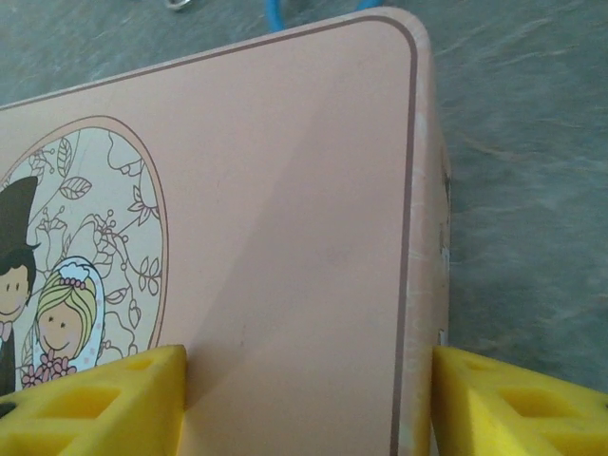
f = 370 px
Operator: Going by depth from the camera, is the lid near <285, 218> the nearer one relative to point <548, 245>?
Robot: yes
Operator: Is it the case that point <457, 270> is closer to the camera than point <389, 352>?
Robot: no
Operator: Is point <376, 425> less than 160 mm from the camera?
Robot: yes
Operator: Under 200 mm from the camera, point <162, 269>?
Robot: yes
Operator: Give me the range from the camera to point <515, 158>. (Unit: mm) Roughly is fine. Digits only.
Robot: 149
